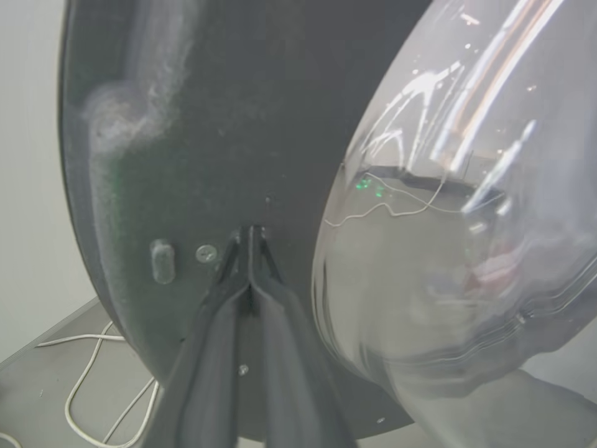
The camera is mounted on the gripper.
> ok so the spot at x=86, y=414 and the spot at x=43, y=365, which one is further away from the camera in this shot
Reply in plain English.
Ranking the spot at x=86, y=414 and the spot at x=43, y=365 by depth, the farther comes out as the spot at x=43, y=365.
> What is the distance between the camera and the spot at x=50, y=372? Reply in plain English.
From where the picture was taken, the spot at x=50, y=372 is about 668 mm away.
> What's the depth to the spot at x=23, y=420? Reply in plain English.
The camera's distance to the spot at x=23, y=420 comes out to 575 mm.
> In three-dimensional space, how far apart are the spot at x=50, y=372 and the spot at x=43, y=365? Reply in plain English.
Between the spot at x=50, y=372 and the spot at x=43, y=365, the distance is 35 mm.
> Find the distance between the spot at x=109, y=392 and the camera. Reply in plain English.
Seen from the camera, the spot at x=109, y=392 lies at a depth of 626 mm.
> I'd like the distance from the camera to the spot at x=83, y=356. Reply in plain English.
The depth of the spot at x=83, y=356 is 708 mm.
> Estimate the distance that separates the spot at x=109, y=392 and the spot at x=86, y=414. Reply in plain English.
Measured in 3D, the distance from the spot at x=109, y=392 to the spot at x=86, y=414 is 56 mm.
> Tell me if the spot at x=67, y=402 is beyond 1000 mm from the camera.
No.
